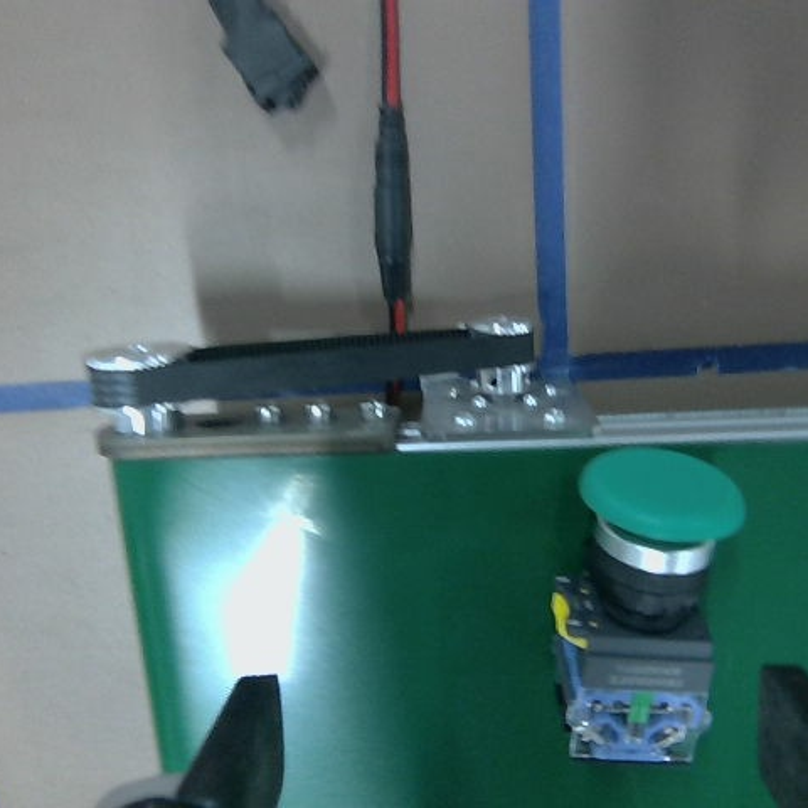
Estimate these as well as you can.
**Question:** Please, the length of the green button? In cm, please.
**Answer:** 4 cm

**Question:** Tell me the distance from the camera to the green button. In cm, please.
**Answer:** 20 cm

